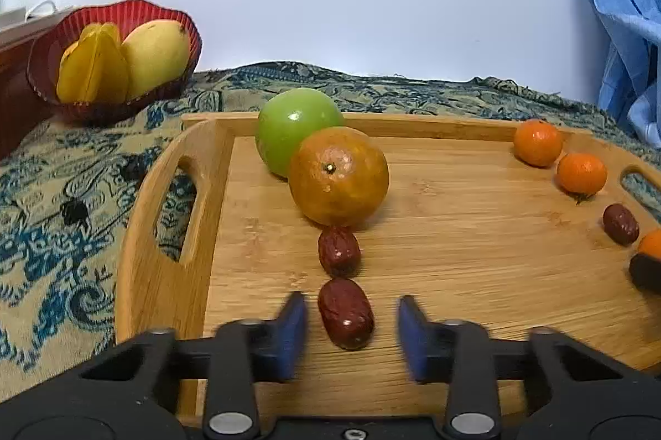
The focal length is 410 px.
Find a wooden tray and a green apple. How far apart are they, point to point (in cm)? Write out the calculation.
Wooden tray: pixel (474, 231), depth ≈ 24.0 cm
Green apple: pixel (296, 114), depth ≈ 24.3 cm
Gap in the image plane ≈ 12.8 cm
Depth gap = 24.3 - 24.0 = 0.3 cm
Distance = sqrt(gap in the image plane^2 + depth gap^2) = sqrt(12.8^2 + 0.3^2) = 12.8 cm
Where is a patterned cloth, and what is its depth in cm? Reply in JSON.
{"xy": [16, 278], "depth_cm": 17.9}
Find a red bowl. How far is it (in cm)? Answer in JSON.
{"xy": [136, 11], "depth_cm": 46.0}
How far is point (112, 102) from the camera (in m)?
0.364
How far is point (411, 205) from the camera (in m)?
0.257
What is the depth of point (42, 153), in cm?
31.7
